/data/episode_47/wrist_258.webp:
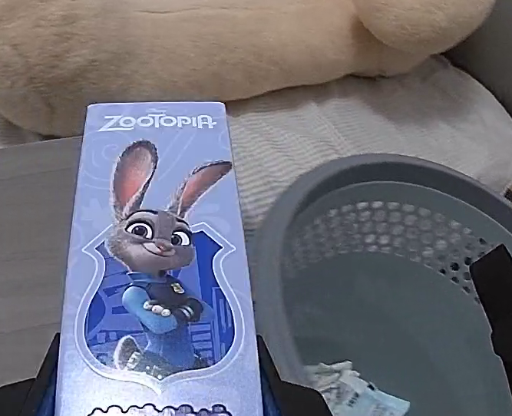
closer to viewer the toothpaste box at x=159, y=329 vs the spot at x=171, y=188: toothpaste box at x=159, y=329
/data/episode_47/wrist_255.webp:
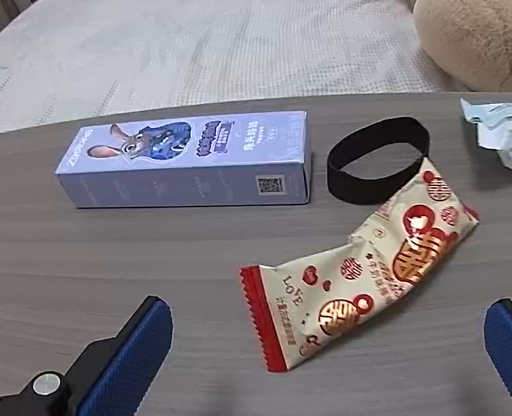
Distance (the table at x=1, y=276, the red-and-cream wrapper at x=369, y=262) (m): 0.221
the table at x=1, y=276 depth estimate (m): 0.219
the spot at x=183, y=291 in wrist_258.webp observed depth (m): 0.106
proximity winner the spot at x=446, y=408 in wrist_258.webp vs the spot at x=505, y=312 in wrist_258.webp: spot at x=505, y=312 in wrist_258.webp
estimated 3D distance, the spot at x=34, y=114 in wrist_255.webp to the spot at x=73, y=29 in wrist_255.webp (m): 0.333
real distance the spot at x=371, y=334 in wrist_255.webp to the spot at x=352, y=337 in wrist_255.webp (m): 0.009
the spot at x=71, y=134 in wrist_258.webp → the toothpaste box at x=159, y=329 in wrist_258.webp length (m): 0.377
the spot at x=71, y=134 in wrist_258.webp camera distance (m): 0.427
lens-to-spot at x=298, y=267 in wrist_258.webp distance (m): 0.344
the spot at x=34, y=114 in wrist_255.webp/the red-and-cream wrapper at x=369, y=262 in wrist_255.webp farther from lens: spot at x=34, y=114 in wrist_255.webp
